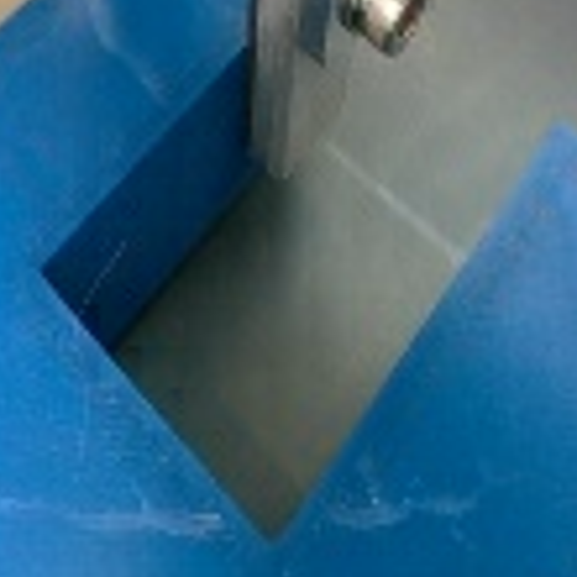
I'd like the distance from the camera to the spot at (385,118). 0.165 metres
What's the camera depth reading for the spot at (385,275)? 0.151 metres
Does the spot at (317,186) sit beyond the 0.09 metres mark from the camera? Yes
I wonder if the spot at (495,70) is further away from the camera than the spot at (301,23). Yes
